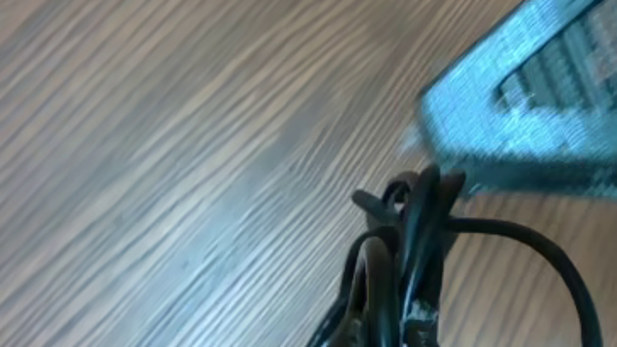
distance camera point column 11, row 235
Reply in plain English.
Answer:
About 31.3 centimetres.
Depth of point column 179, row 126 from the viewer? Reply in plain English.
Answer:
The camera is 33.8 centimetres from point column 179, row 126.
Depth to point column 5, row 327, please. Reply in plain English.
Answer:
The depth is 29.7 centimetres.
What's the depth to point column 22, row 104? Reply in plain English.
Answer:
About 33.8 centimetres.
depth from camera for point column 527, row 283
Reply in plain English.
Answer:
Maybe 31.4 centimetres.
need distance point column 5, row 327 to point column 11, row 235
Reply in plain English.
Answer:
The distance is about 4.6 centimetres.
Point column 92, row 266 — depth? Reply in plain English.
Answer:
Looks like 30.9 centimetres.
What's the depth of point column 546, row 344 in this frame? Reply in plain English.
Answer:
About 30.3 centimetres from the camera.
